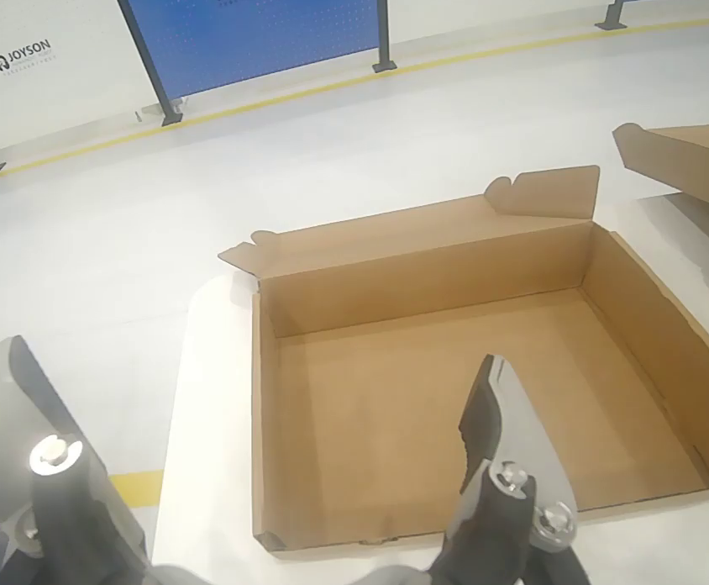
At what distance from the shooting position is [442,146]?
7.128 ft

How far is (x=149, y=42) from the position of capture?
257.9cm

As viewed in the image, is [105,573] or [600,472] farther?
[600,472]

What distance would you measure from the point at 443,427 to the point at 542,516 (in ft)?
0.845

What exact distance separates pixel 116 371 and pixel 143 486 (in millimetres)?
496

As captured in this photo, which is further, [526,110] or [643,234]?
[526,110]

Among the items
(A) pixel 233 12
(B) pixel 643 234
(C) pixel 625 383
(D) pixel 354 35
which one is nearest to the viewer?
(C) pixel 625 383

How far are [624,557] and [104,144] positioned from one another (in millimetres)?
3515

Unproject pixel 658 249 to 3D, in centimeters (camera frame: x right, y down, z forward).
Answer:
(31.2, -4.3, 46.0)

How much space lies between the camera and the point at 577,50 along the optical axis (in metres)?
2.854

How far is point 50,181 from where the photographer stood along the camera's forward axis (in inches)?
99.73

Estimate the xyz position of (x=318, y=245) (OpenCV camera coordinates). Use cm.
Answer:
(-5.1, -6.6, 58.1)

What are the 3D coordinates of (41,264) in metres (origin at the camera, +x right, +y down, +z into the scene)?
(-1.625, -0.167, 1.870)

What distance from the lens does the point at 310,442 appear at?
32.5 centimetres

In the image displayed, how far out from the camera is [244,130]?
103.56 inches

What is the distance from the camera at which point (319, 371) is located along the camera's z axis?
0.376 metres

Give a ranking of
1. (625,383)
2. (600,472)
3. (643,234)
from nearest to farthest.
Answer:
(600,472) < (625,383) < (643,234)

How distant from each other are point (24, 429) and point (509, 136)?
2.385m

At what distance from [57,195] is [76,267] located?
3.059 feet

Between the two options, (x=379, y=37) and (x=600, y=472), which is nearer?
(x=600, y=472)

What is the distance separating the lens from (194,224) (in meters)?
1.950

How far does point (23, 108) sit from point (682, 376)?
3.846 metres

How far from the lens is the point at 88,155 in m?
2.746
